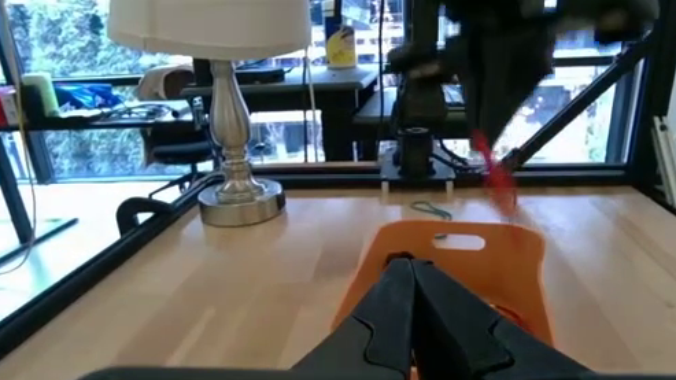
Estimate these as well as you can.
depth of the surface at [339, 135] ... 115.0 centimetres
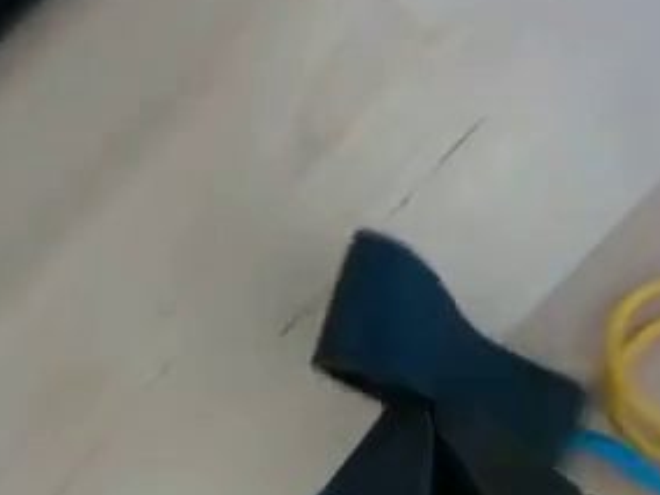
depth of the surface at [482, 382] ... 12.4 centimetres
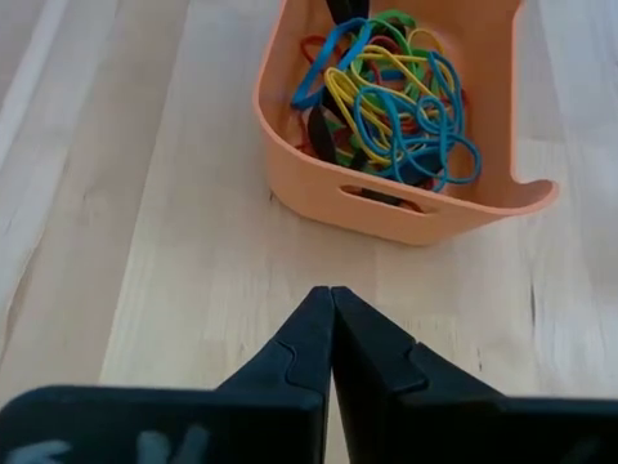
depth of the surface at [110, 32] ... 27.5 centimetres
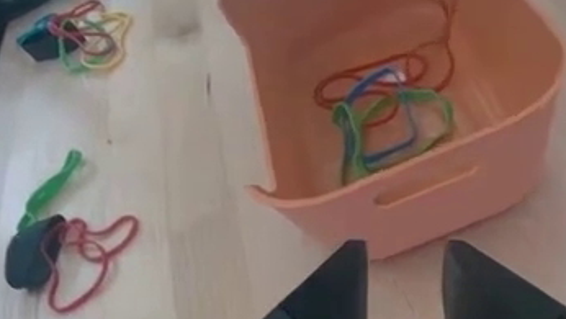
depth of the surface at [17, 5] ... 66.2 centimetres
